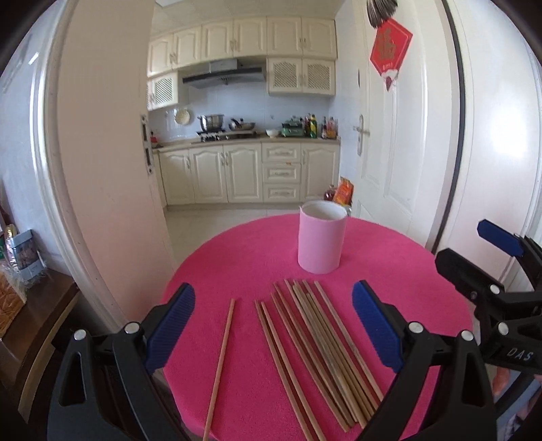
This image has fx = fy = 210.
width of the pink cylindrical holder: 3 inches
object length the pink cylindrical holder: 5 inches
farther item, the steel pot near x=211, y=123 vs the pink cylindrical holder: the steel pot
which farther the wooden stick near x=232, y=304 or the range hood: the range hood
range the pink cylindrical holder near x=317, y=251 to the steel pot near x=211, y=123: 90 inches
